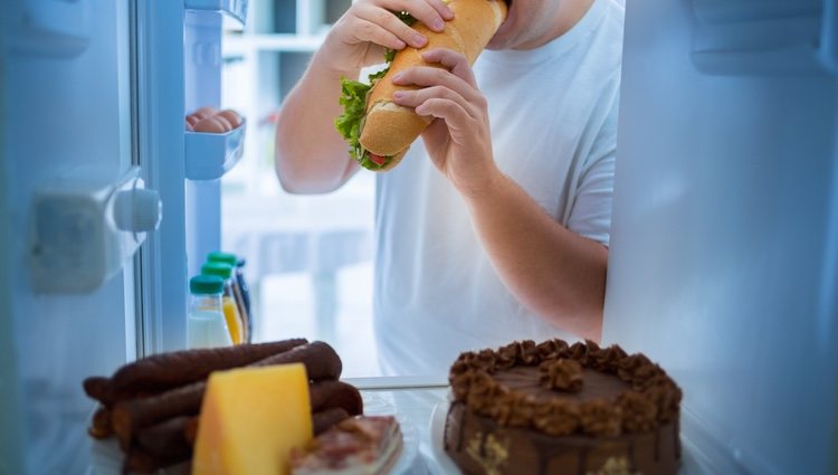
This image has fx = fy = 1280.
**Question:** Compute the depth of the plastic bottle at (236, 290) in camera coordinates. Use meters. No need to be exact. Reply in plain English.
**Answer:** I'd estimate 1.9 metres.

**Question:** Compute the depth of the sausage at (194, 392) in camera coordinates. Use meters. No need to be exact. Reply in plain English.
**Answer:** I'd estimate 1.2 metres.

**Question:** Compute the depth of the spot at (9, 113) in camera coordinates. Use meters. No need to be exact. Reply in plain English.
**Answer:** I'd estimate 1.1 metres.

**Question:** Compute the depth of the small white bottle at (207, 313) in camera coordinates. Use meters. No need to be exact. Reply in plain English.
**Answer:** I'd estimate 1.6 metres.

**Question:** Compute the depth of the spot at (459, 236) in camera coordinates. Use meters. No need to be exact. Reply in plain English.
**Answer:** I'd estimate 2.1 metres.

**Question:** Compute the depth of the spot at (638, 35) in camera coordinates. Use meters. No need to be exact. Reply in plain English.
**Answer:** I'd estimate 1.5 metres.

